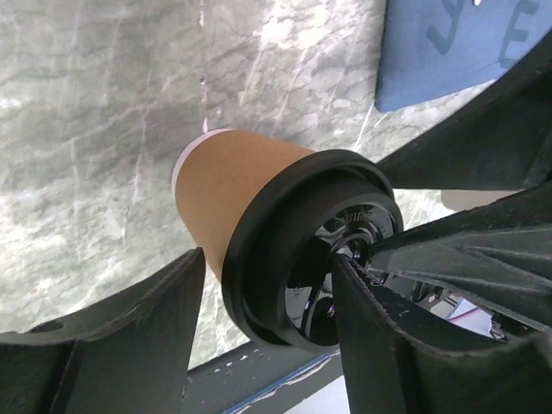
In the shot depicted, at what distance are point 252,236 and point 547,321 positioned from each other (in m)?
0.11

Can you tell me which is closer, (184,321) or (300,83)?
(184,321)

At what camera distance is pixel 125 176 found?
0.20m

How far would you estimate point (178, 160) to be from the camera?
20.5 centimetres

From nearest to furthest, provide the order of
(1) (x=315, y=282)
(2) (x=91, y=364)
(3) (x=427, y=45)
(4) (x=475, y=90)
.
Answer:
1. (2) (x=91, y=364)
2. (1) (x=315, y=282)
3. (3) (x=427, y=45)
4. (4) (x=475, y=90)

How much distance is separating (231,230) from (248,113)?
101mm

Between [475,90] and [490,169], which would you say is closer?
[490,169]

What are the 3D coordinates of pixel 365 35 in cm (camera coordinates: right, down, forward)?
(5.8, -11.1, 24.4)

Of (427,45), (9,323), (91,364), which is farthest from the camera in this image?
(427,45)

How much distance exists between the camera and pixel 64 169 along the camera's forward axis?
0.18 meters

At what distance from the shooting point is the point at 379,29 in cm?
24.9

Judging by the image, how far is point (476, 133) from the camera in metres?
0.16

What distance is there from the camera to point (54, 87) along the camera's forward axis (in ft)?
0.53

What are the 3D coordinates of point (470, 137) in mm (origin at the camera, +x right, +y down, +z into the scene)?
(83, -30, 160)

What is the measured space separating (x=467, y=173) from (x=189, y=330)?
0.14m

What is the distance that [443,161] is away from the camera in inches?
6.76

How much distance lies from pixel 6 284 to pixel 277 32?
0.19 meters

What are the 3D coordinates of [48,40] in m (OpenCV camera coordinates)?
(-0.091, -0.067, 0.153)

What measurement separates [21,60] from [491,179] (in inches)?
8.16

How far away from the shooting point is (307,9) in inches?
8.37

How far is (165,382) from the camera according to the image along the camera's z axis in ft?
0.33

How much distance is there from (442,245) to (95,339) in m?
0.12

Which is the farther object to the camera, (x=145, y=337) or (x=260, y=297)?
(x=260, y=297)
